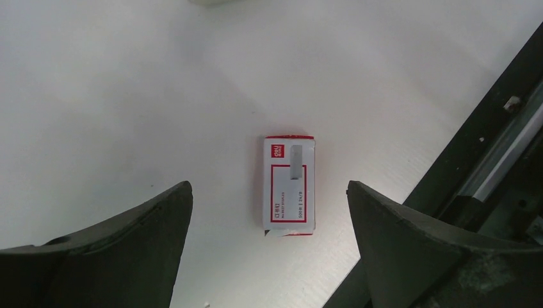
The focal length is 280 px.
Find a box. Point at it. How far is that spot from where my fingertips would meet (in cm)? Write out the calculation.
Where the fingertips would meet: at (269, 188), depth ≈ 14.9 cm
Box: at (289, 150), depth ≈ 20.8 cm
Ahead = object depth - fingertip depth = 20.8 - 14.9 = 5.9 cm
Right of the fingertips ≈ 1.4 cm
Down from the fingertips ≈ -2.2 cm
Total distance = √(ahead² + right² + down²) = √(5.9² + 1.4² + (-2.2)²) = 6.5 cm
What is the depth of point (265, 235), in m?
0.208
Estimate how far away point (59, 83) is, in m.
0.224
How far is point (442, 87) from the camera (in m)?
0.227
